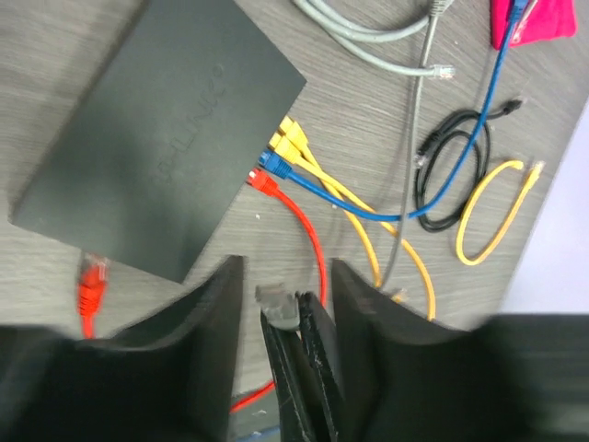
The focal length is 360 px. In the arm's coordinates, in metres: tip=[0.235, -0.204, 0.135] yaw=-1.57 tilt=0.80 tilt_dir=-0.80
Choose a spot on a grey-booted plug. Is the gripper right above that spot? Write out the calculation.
Grey-booted plug: at (279, 304)
Spot straight below the gripper: (194, 208)
Gap right in the image ~ -0.004 m
Gap up in the image ~ -0.017 m
Image right, in the arm's axes = (cos(yaw), sin(yaw)) = (cos(-1.57), sin(-1.57)) = (0.001, -1.000)
Image up, in the arm's axes = (-sin(yaw), cos(yaw)) = (1.000, 0.001)
Move = gap right * image right + gap up * image up = -0.004 * (0.001, -1.000) + (-0.017) * (1.000, 0.001) = (-0.017, 0.004) m
Goal = tip + move = (0.235, -0.204) + (-0.017, 0.004) = (0.218, -0.200) m
Distance to move = sqrt((-0.017)**2 + 0.004**2) = 0.017 m
Lined up (within 0.02 m)? 0.017 < 0.02, so yes
